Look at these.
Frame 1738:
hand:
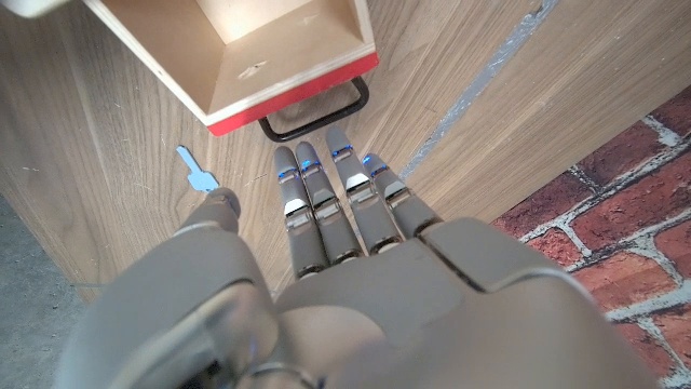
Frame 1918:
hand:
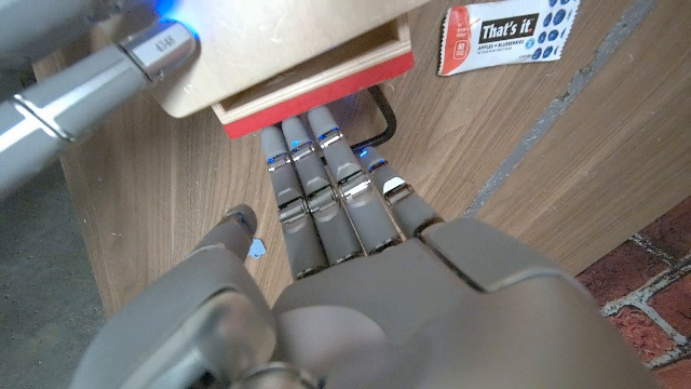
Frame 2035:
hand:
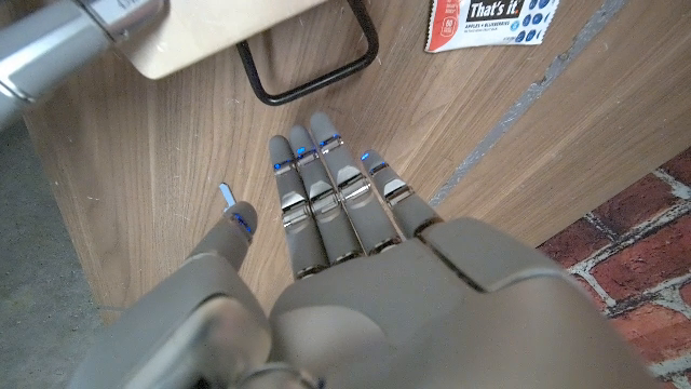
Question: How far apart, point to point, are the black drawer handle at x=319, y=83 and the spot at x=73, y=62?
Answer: About 6.4 in, straight-line.

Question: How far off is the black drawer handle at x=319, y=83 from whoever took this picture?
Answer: Maybe 8.8 in.

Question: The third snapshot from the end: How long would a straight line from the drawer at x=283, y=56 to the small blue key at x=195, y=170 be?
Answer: Looks like 8.3 in.

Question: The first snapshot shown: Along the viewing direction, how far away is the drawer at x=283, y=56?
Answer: 6.1 in, roughly.

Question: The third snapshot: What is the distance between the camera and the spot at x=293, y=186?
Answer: Close to 4.9 in.

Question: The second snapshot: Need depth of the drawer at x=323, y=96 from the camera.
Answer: It's roughly 5.4 in from the lens.

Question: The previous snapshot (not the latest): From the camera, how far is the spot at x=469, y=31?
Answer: Looks like 7.9 in.

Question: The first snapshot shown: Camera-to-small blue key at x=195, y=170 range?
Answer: The small blue key at x=195, y=170 sits about 11.9 in away.

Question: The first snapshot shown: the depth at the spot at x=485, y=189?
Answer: Maybe 16.2 in.

